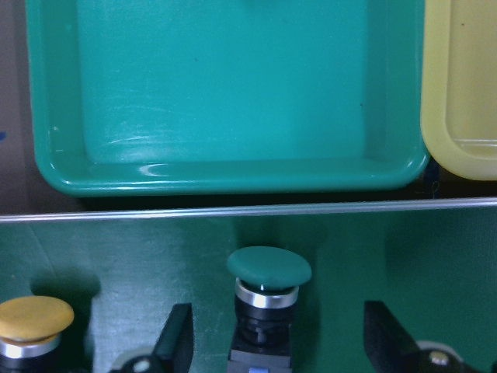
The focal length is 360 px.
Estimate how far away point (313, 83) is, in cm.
24.2
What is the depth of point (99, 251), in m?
0.19
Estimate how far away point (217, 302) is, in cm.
19.0
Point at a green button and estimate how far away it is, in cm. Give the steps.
Position in the image: (272, 268)
Edge pixels: (227, 268), (310, 268)
Size in pixels = 310 - 227 = 83 px
Real size ≈ 4.2 cm
Distance = focal length * real size / size in pixels = 360 * 4.2 / 83 = 18.2 cm
